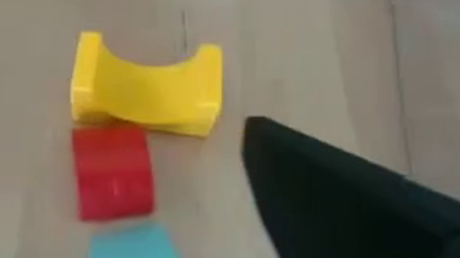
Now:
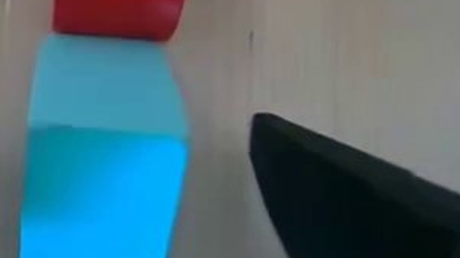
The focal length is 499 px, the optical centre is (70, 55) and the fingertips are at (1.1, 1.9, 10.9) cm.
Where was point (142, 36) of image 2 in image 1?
[136, 214]
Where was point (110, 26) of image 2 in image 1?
[112, 214]
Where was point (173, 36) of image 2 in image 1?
[155, 210]
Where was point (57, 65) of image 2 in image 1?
[102, 254]
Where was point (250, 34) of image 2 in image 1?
[198, 202]
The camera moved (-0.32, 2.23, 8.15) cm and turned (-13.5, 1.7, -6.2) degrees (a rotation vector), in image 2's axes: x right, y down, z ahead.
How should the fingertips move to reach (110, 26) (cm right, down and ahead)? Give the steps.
In image 1: (112, 214)
Lens distortion: small
Without the rotation = (112, 214) rotated by (13.5, -1.7, 6.2) degrees = (85, 94)
Parallax in y = 94 − 26 = 68 px
Pixels from centre = 94 − 55 = 39 px
Depth = (focal length × move down − pixels from centre × move ahead) / parallax = (499 × 2.23 − 39 × 8.15) / 68 = (1112.77 − 317.85) / 68 = 794.92 / 68 = 11.7 cm
Right of the camera = (x − centre x) × depth / focal length = (110 − 70) × 11.7 / 499 = 0.9 cm
Down from the camera = (y − centre y) × depth / focal length = (26 − 55) × 11.7 / 499 = -0.7 cm
Offset = (right, down, depth) − fingertips = (0.9, -0.7, 11.7) − (1.1, 1.9, 10.9) = (-0.2, -2.6, 0.8) cm
Is that point where the fingertips would close? no
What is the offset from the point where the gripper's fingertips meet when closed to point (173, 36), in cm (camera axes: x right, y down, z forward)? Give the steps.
In image 1: (155, 210)
Lens distortion: small
Without the rotation = (155, 210) rotated by (13.5, -1.7, 6.2) degrees = (126, 95)
Parallax in y = 95 − 36 = 59 px
Pixels from centre = 95 − 55 = 40 px
Depth = (focal length × move down − pixels from centre × move ahead) / parallax = (499 × 2.23 − 40 × 8.15) / 59 = (1112.77 − 326) / 59 = 786.77 / 59 = 13.3 cm
Right of the camera = (x − centre x) × depth / focal length = (173 − 70) × 13.3 / 499 = 2.7 cm
Down from the camera = (y − centre y) × depth / focal length = (36 − 55) × 13.3 / 499 = -0.5 cm
Offset = (right, down, depth) − fingertips = (2.7, -0.5, 13.3) − (1.1, 1.9, 10.9) = (1.6, -2.4, 2.4) cm
Is that point where the fingertips would close? no
